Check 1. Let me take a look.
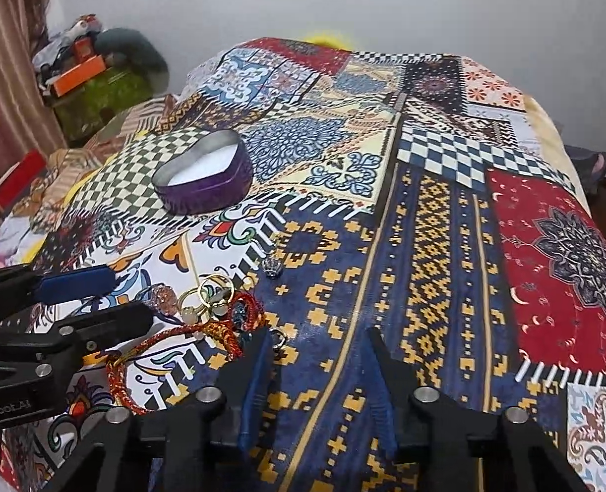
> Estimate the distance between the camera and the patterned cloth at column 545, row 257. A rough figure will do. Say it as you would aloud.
one hundred sixty-eight millimetres
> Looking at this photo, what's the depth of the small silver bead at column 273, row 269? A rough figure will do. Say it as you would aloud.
one hundred sixty-eight millimetres
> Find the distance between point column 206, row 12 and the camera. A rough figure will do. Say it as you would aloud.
one thousand one hundred fifty-four millimetres
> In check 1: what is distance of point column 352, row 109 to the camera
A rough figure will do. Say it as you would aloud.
three hundred fifty-eight millimetres
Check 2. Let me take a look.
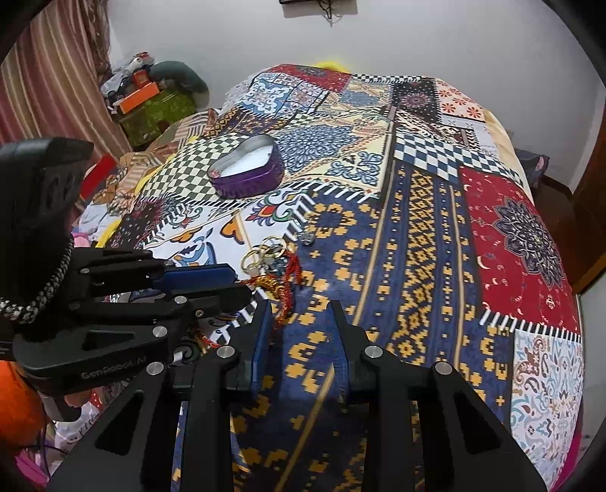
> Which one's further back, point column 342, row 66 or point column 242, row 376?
point column 342, row 66
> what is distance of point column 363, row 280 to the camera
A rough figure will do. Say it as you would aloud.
one hundred forty-three millimetres
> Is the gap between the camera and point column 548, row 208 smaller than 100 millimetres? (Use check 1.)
nope
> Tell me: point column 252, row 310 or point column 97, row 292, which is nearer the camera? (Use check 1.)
point column 252, row 310
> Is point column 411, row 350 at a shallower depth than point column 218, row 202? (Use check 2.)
yep
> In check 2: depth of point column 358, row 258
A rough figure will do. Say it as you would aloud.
one hundred fifty-four millimetres
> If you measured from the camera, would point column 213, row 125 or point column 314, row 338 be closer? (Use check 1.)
point column 314, row 338
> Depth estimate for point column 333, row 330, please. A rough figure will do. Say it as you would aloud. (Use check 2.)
ninety-seven millimetres
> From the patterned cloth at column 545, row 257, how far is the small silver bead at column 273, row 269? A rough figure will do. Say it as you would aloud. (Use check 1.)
one hundred eighty-nine millimetres
